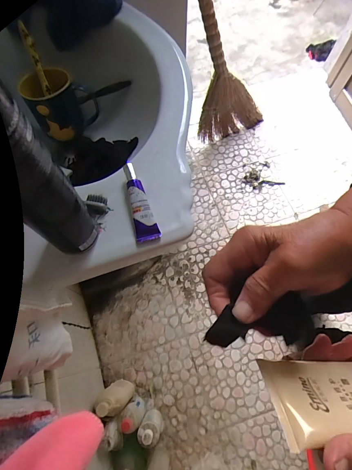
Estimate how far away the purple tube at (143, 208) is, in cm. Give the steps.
Edge pixels: (130, 162), (149, 241)
Physical span ≈ 9.5 cm
Apparent span = √((149 - 130)² + (241 - 162)²) = 81 px
Focal length ≈ 270 px
Depth = focal length × physical span / apparent span = 270 × 9.5 / 81 = 31.7 cm
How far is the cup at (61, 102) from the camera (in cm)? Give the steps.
Edge pixels: (54, 67), (55, 140)
Physical span ≈ 13.0 cm
Apparent span = √((55 - 54)² + (140 - 67)²) = 73 px
Depth = focal length × physical span / apparent span = 270 × 13.0 / 73 = 48.1 cm
